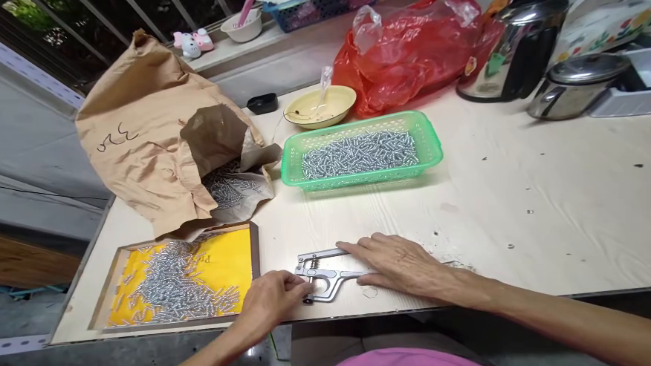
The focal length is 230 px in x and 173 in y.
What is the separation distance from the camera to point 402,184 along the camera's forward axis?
450mm

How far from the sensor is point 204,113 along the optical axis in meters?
0.40

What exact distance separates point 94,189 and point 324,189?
1231 mm

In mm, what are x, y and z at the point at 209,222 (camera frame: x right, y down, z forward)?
(-247, 109, 465)

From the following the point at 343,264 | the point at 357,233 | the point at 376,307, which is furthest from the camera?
the point at 357,233

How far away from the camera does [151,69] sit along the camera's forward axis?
1.864 feet

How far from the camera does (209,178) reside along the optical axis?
22.11 inches

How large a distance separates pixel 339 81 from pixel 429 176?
1.253 feet

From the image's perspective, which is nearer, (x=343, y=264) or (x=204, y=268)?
(x=343, y=264)

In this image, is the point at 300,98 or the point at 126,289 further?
the point at 300,98

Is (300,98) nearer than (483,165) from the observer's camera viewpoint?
No

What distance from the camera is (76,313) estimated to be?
1.325 ft

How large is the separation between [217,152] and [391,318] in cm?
59.5

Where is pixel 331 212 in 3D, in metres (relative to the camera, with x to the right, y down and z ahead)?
(0.011, 0.074, 0.437)

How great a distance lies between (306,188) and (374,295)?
272mm

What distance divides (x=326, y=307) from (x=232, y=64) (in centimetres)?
80.6

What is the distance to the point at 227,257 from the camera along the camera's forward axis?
40.7 cm

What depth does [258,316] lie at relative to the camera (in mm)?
220

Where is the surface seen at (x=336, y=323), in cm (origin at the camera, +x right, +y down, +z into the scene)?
(2.6, 38.8, 43.1)

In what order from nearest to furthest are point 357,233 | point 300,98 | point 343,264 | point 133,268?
1. point 343,264
2. point 357,233
3. point 133,268
4. point 300,98

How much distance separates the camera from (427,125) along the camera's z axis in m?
0.46

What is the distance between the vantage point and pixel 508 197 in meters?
0.39

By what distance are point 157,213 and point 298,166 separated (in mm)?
360
